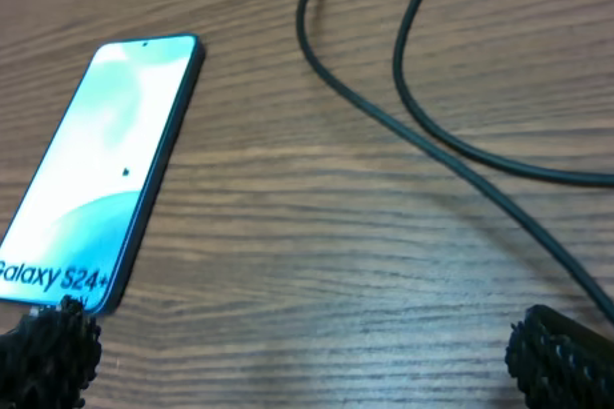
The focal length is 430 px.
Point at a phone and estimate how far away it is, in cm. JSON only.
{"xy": [67, 251], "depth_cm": 19.8}
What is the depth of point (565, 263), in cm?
13.6
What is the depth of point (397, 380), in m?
0.147
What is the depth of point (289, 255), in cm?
17.9
